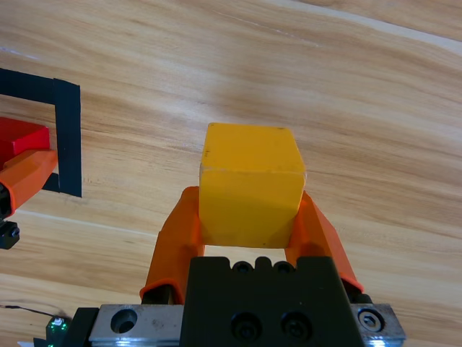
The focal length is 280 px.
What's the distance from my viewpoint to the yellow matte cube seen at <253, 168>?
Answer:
0.110 meters from the camera.
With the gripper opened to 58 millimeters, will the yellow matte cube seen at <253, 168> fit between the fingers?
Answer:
yes
